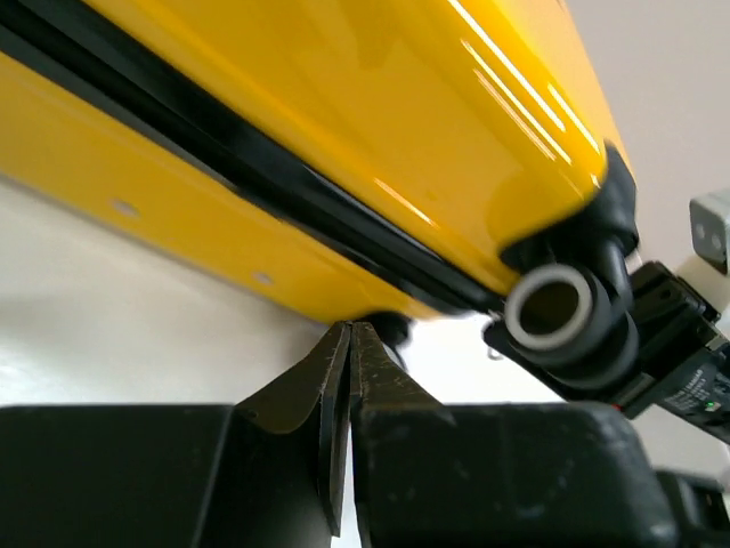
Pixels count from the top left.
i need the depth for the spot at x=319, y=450 ~7.8 centimeters
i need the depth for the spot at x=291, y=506 ~6.1 centimeters
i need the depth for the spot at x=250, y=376 ~28.7 centimeters
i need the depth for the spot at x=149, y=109 ~17.0 centimeters
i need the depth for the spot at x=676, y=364 ~26.5 centimeters
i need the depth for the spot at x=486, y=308 ~28.9 centimeters
